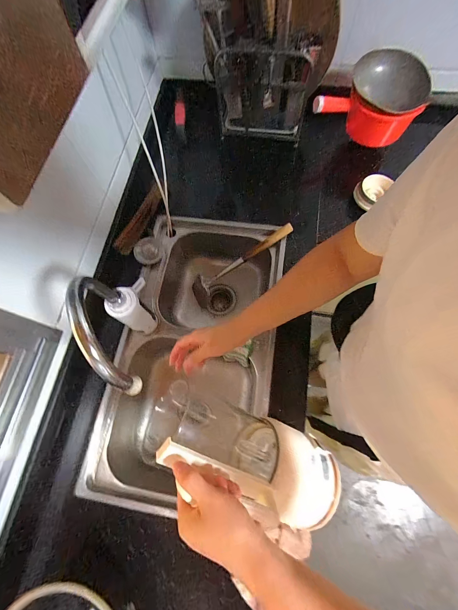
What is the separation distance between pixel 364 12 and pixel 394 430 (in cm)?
103.7

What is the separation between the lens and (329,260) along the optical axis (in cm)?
42.5

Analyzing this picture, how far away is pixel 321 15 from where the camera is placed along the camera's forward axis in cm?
65.5

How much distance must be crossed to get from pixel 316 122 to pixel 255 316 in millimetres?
618

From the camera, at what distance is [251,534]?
0.252 metres

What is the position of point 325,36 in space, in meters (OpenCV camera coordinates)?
(0.243, -0.677, 0.654)

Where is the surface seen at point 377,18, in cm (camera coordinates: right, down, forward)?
(42.3, -81.9, 74.0)

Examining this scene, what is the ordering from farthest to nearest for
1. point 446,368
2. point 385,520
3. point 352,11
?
point 385,520
point 352,11
point 446,368

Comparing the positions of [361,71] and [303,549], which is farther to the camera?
[361,71]

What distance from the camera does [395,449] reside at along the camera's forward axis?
0.327 m

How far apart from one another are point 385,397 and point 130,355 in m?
0.580

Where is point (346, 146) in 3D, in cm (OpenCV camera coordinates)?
(34.9, -47.3, 77.3)

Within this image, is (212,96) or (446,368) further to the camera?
(212,96)

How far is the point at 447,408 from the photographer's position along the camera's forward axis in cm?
22.6

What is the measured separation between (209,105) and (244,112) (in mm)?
111

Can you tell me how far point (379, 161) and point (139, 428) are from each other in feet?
3.586

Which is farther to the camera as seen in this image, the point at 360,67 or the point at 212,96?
the point at 212,96

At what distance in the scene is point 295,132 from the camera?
2.741 ft

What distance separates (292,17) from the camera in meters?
0.595

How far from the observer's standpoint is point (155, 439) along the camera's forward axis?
2.589ft

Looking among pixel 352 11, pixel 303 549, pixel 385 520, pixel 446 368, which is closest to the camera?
pixel 446 368

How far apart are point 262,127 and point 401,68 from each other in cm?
38.6

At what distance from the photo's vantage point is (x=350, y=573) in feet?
3.663
